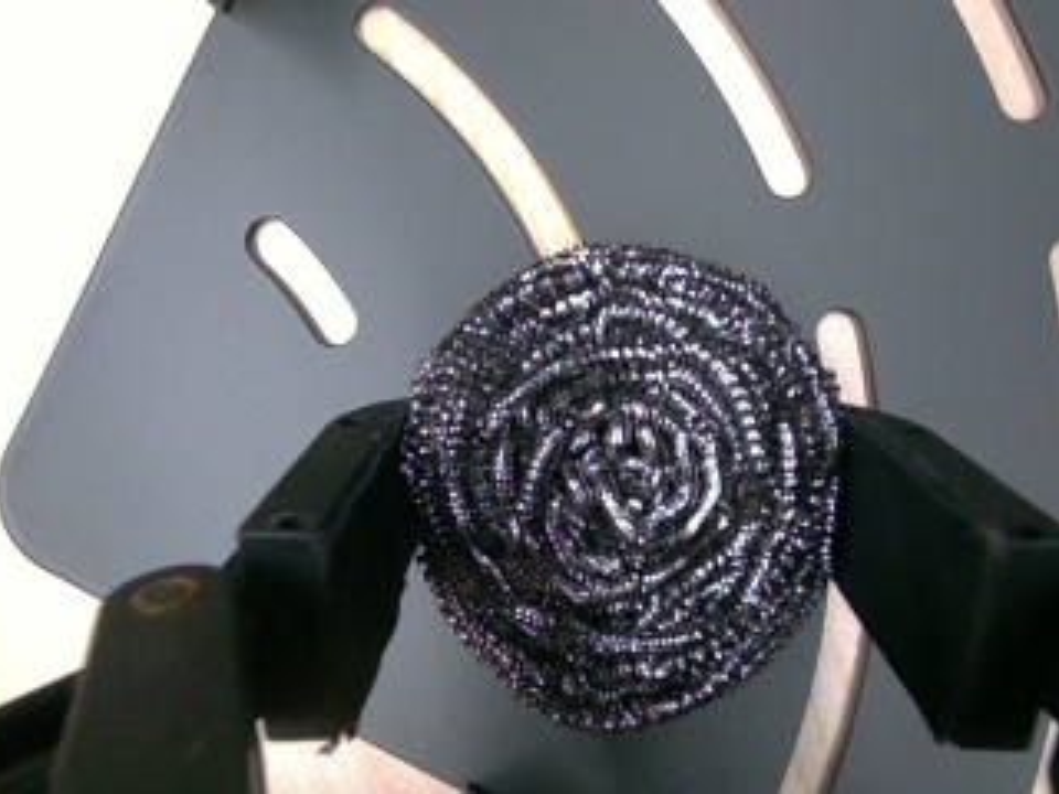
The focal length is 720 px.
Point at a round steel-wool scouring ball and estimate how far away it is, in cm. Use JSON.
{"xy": [623, 438], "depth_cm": 7.3}
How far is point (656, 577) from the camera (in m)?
0.074
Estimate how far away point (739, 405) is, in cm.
7.5
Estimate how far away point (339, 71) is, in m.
0.123
